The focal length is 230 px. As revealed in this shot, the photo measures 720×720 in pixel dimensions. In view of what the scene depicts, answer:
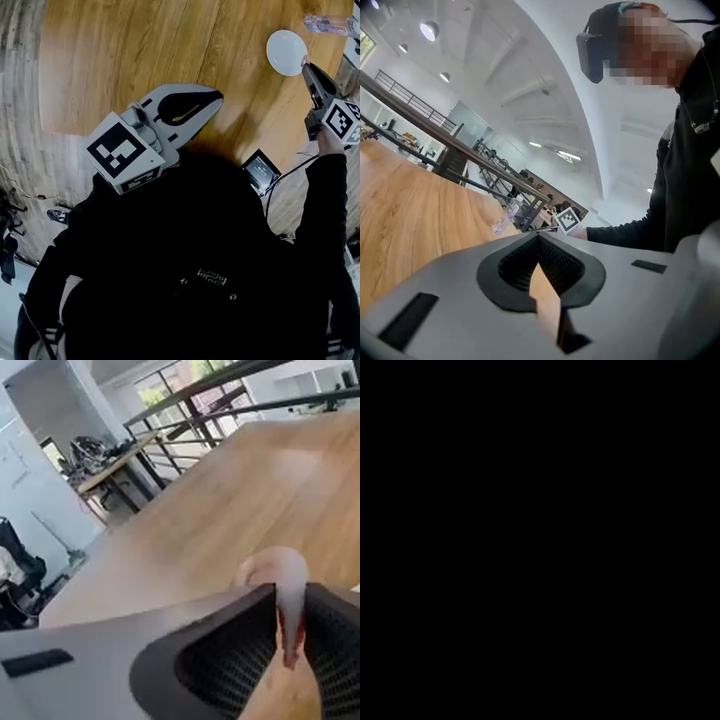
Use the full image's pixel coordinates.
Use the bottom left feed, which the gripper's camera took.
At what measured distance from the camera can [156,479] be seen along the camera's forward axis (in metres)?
2.581

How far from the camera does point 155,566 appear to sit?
1.745 ft

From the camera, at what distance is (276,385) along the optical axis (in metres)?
5.916

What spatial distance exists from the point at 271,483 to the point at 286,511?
0.108 m

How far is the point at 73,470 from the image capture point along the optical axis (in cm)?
462.3

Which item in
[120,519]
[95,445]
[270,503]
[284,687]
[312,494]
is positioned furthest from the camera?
[120,519]

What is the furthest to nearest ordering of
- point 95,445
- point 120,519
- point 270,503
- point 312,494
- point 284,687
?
point 120,519 → point 95,445 → point 270,503 → point 312,494 → point 284,687

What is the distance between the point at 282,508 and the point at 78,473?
4.736 metres

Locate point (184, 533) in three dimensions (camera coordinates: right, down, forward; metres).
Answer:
(0.010, -0.013, 0.543)

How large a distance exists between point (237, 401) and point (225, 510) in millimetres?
7002

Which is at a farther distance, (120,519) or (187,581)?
(120,519)

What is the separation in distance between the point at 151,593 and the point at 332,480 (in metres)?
0.390

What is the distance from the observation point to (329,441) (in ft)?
1.343

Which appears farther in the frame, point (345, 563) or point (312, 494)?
point (312, 494)

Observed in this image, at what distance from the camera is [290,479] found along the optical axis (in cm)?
42.1

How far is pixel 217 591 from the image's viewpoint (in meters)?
0.368

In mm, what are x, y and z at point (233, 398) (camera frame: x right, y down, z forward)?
(1264, -4106, 6068)

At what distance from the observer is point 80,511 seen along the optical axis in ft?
10.528

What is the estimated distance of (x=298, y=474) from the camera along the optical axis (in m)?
0.412

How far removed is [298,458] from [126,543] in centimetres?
50.6

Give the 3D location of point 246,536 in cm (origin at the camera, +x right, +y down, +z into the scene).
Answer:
(11.1, -0.3, 40.0)

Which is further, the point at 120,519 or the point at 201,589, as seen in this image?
the point at 120,519

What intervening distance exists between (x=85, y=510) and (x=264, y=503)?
312.1 centimetres
